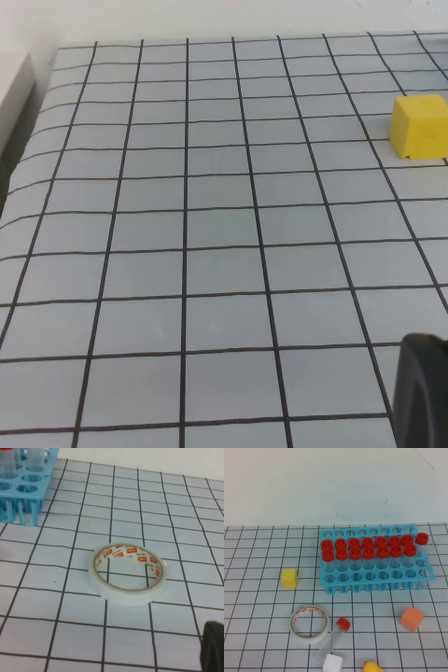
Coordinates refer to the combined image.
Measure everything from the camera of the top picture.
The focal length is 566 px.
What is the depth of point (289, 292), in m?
0.352
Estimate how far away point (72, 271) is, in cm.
37.0
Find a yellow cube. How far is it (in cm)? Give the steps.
Position in the image: (424, 126)
Endpoints: (422, 94), (422, 159)
Apparent span = 159 - 94 = 65 px
Physical span ≈ 5.2 cm
Depth = focal length * physical span / apparent span = 566 * 5.2 / 65 = 45.3 cm
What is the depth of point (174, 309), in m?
0.342
